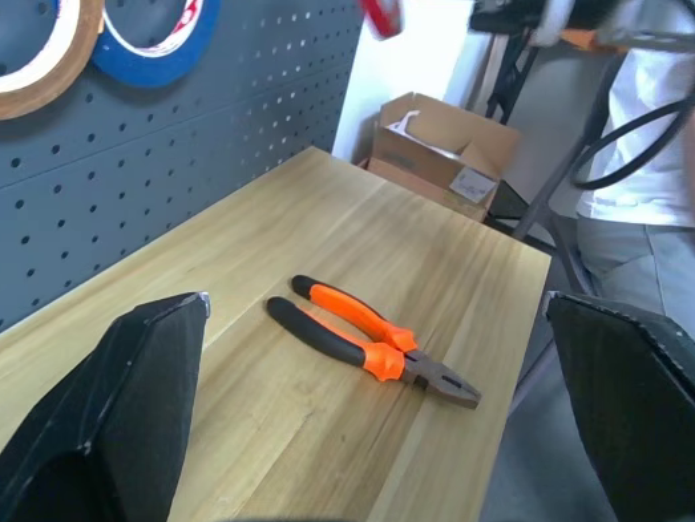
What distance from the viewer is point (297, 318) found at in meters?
0.360

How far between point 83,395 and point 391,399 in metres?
0.295

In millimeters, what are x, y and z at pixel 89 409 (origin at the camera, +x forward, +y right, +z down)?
(63, -31, 18)

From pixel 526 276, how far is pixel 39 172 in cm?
41.0

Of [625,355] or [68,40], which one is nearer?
[625,355]

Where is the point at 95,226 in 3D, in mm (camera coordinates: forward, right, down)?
(342, -166, -23)

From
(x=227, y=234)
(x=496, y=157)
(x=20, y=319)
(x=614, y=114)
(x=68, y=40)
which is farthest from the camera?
(x=496, y=157)

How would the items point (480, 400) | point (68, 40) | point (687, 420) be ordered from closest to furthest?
point (687, 420)
point (68, 40)
point (480, 400)

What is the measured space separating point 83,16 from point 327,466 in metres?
0.259

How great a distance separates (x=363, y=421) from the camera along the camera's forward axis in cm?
32.4

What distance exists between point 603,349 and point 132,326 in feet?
0.243

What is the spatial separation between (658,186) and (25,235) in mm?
897

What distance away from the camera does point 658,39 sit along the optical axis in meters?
0.258

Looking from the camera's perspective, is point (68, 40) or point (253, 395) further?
point (253, 395)

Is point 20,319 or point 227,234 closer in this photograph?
point 20,319

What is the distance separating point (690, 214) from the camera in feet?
2.781

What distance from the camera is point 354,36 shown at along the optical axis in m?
0.581

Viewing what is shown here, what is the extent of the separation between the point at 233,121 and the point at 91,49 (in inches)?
7.44

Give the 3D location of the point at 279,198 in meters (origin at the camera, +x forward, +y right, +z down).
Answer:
(0.509, -0.066, -0.060)

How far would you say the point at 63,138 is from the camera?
0.936 feet

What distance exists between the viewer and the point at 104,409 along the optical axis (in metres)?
0.063

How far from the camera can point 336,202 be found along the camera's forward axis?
1.739 feet

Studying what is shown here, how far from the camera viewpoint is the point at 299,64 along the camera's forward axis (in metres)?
0.495
